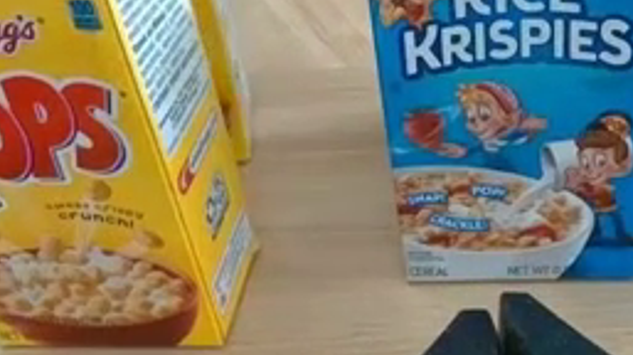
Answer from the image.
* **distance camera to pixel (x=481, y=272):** 9.2 in
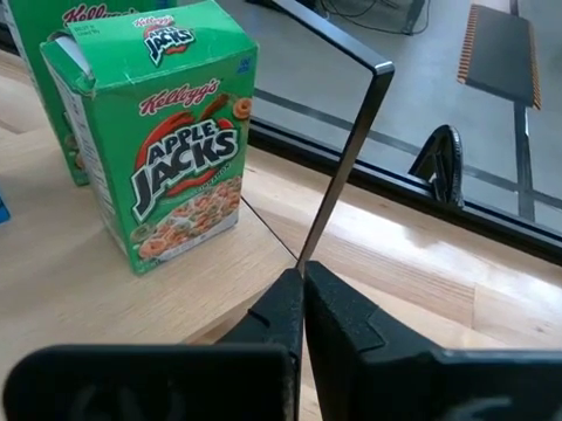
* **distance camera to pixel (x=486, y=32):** 107.0 in
